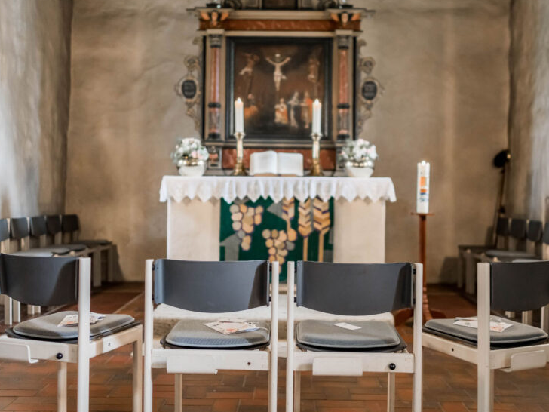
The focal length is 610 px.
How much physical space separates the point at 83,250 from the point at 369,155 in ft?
10.6

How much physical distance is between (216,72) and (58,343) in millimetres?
5251

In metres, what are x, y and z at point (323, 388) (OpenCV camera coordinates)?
(0.29, 1.06, 3.56)

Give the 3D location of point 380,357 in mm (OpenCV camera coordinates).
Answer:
(432, 616, 2493)

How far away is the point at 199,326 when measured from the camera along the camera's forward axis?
2.79 meters

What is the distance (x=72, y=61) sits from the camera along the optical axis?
25.9 ft

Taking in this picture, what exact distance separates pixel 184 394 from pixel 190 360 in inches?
41.2

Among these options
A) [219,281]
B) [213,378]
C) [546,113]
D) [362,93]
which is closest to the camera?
[219,281]

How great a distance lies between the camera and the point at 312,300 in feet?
8.08

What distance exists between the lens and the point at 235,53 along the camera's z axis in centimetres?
742

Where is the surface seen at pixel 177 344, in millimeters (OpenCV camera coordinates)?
(-406, 580, 2567)

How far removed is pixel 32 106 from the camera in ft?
22.4

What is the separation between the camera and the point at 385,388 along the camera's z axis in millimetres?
3564

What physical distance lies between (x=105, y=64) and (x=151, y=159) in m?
1.38

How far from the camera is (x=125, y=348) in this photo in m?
4.38

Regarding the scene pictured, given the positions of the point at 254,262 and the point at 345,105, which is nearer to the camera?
the point at 254,262

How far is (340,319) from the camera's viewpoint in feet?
14.7

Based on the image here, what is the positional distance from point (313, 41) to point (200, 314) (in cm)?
409

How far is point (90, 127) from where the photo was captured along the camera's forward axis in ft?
25.8

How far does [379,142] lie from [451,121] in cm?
95

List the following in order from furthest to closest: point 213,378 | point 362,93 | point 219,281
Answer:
point 362,93 > point 213,378 > point 219,281

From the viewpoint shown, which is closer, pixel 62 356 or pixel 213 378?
pixel 62 356

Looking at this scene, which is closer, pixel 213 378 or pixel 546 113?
pixel 213 378
